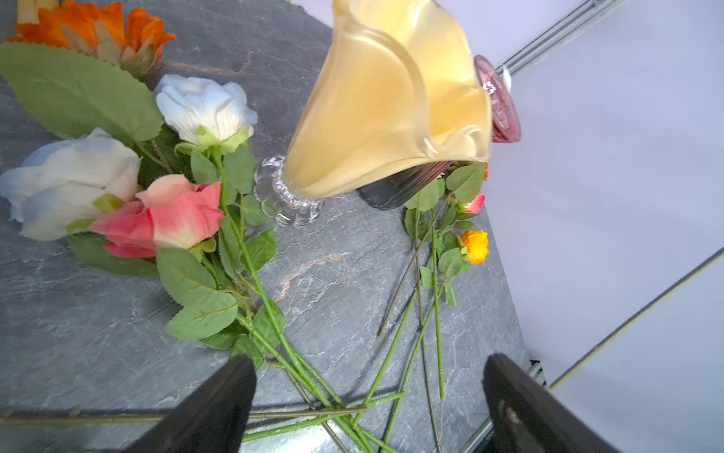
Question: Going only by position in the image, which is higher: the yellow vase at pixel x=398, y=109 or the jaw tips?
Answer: the yellow vase at pixel x=398, y=109

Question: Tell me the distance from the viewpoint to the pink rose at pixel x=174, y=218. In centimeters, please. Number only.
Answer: 19.0

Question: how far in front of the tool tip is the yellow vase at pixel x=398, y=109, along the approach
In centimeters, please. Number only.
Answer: 8.8

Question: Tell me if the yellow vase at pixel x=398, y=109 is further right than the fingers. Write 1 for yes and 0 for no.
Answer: 1

